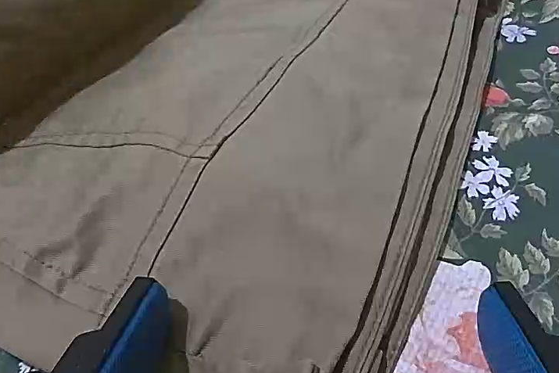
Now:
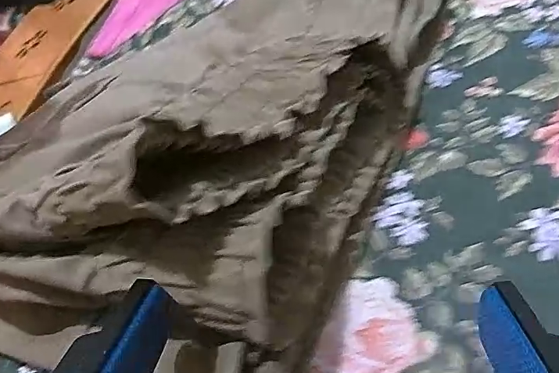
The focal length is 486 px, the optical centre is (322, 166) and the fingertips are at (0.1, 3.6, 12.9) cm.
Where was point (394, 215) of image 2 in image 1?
[483, 184]
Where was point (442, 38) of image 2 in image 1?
out of view
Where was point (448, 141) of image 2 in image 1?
[531, 102]
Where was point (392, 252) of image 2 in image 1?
[483, 229]
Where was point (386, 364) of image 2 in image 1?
[486, 372]
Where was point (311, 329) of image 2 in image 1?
[394, 329]
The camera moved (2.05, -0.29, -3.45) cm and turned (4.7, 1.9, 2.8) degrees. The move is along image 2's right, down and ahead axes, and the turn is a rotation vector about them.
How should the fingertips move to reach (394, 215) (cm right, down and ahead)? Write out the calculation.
Match in image 1: (483, 184)
Lens distortion: small
Corrected for the turn = (483, 184) rotated by (-4.7, -1.9, -2.8) degrees = (468, 216)
Disparity in x = 468 − 394 = 74 px
Pixels from centre = 468 − 322 = 146 px
Depth = (focal length × move right − pixels from centre × move ahead) / disparity = (486 × 2.05 − 146 × (-3.45)) / 74 = (996.3 − (-503.7)) / 74 = 1500 / 74 = 20.3 cm
Right of the camera = (x − centre x) × depth / focal length = (394 − 322) × 20.3 / 486 = 3.0 cm
Down from the camera = (y − centre y) × depth / focal length = (215 − 166) × 20.3 / 486 = 2.0 cm
From the fingertips = (right, down, depth) − fingertips = (3.0, 2.0, 20.3) − (0.1, 3.6, 12.9) = (2.9, -1.6, 7.4) cm
Between the fingers? no
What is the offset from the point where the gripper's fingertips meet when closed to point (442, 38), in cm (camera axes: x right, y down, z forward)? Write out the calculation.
Match in image 1: out of view, so can't triangulate
Depth by eye ≈ 30.7 cm
Right of the camera ≈ 8.0 cm
Down from the camera ≈ -8.5 cm
From the fingertips = (right, down, depth) − fingertips = (8.0, -8.5, 30.7) − (0.1, 3.6, 12.9) = (7.9, -12.1, 17.8) cm
Between the fingers? no
